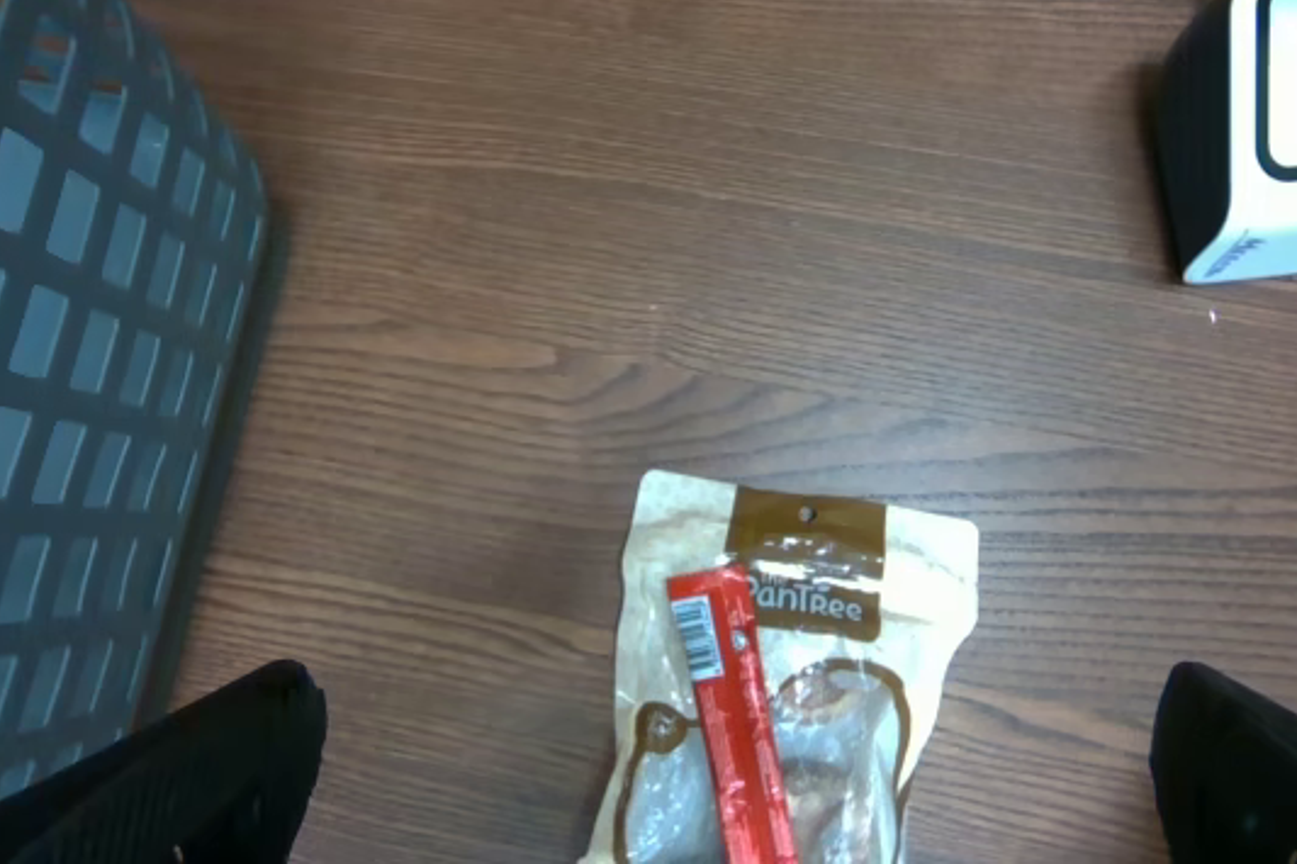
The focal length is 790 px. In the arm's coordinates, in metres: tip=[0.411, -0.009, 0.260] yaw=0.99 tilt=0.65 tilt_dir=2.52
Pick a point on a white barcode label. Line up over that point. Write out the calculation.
White barcode label: pixel (689, 609)
Going straight down, the gripper lands at: (707, 622)
Offset right in the image ≈ -0.007 m
Offset up in the image ≈ 0.005 m
Image right, in the arm's axes = (cos(yaw), sin(yaw)) = (cos(0.99), sin(0.99)) = (0.549, 0.836)
Image up, in the arm's axes = (-sin(yaw), cos(yaw)) = (-0.836, 0.549)
Move = offset right × image right + offset up × image up = -0.007 × (0.549, 0.836) + 0.005 × (-0.836, 0.549) = (-0.008, -0.003) m
Goal = tip + move = (0.411, -0.009) + (-0.008, -0.003) = (0.403, -0.012) m
Distance to move = √((-0.008)² + (-0.003)²) = 0.009 m
Lined up already (within 0.02 m)? 0.009 < 0.02, so yes
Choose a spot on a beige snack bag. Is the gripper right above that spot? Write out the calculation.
Beige snack bag: pixel (862, 568)
Going straight down, the gripper lands at: (707, 622)
Offset right in the image ≈ 0.068 m
Offset up in the image ≈ 0.023 m
Image right, in the arm's axes = (cos(yaw), sin(yaw)) = (cos(0.99), sin(0.99)) = (0.549, 0.836)
Image up, in the arm's axes = (-sin(yaw), cos(yaw)) = (-0.836, 0.549)
Move = offset right × image right + offset up × image up = 0.068 × (0.549, 0.836) + 0.023 × (-0.836, 0.549) = (0.018, 0.069) m
Goal = tip + move = (0.411, -0.009) + (0.018, 0.069) = (0.429, 0.060) m
Distance to move = √(0.018² + 0.069²) = 0.071 m
Lined up (within 0.02 m)? 0.071 ≥ 0.02, so no
